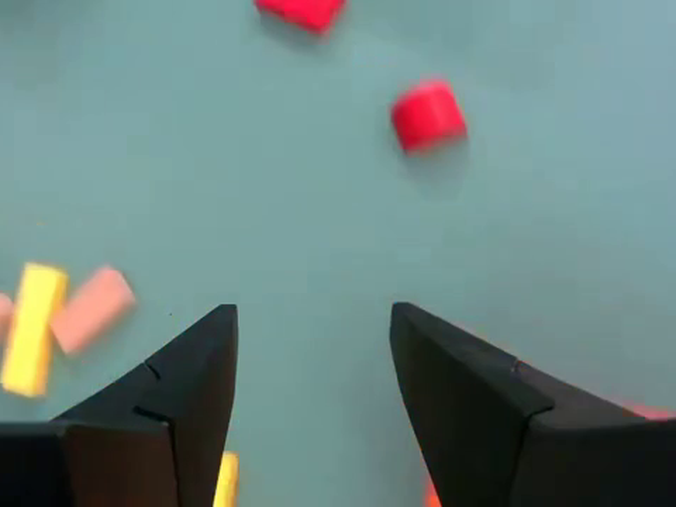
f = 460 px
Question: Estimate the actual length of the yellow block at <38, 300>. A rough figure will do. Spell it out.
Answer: ninety-three millimetres

